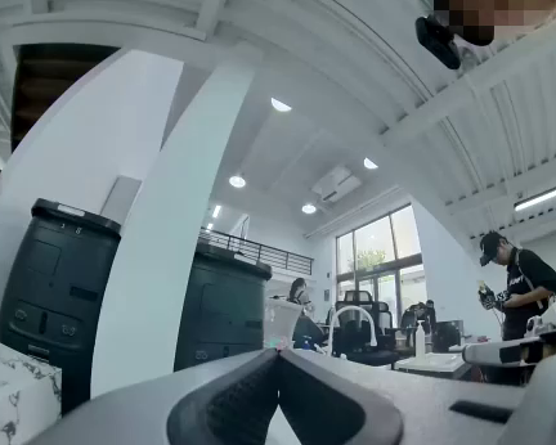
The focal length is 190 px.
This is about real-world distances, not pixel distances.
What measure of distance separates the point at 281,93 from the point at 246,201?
5147 millimetres

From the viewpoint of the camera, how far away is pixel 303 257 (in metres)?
7.485

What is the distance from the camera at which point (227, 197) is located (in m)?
6.292

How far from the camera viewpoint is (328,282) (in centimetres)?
653.1

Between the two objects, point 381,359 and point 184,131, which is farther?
point 381,359

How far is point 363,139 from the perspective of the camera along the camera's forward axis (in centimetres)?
180.9

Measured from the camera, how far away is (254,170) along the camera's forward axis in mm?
5656

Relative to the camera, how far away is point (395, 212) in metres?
5.406

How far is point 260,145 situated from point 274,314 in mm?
4509

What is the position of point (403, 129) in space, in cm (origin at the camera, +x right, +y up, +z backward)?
(121.0, 94.9, -167.6)

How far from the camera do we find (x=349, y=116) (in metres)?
1.689

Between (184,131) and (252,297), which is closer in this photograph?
(184,131)

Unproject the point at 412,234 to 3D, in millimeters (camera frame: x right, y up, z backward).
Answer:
(3656, -223, -4706)

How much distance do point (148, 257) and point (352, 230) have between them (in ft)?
22.742

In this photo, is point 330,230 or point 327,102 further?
point 330,230

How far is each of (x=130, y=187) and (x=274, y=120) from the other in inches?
138.24

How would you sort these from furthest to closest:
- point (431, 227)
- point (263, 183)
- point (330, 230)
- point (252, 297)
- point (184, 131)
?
point (330, 230)
point (263, 183)
point (431, 227)
point (252, 297)
point (184, 131)

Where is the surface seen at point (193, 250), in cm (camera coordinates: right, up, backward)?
(-24.6, -7.6, -53.1)

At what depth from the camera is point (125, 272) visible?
414 mm

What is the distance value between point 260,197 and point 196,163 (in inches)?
237.15

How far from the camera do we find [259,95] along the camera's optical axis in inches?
153.95

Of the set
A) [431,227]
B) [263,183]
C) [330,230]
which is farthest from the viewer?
[330,230]

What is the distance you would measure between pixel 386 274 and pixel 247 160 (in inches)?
200.43
